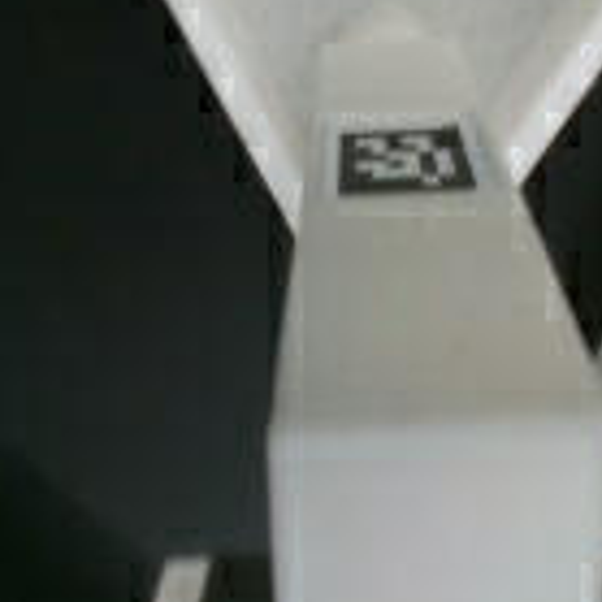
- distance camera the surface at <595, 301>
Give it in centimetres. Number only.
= 19.6
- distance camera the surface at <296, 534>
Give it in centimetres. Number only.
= 6.4
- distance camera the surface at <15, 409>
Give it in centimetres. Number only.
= 21.5
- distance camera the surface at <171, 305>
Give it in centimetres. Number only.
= 20.5
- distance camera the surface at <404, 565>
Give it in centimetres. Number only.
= 6.4
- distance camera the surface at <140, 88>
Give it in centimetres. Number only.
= 19.2
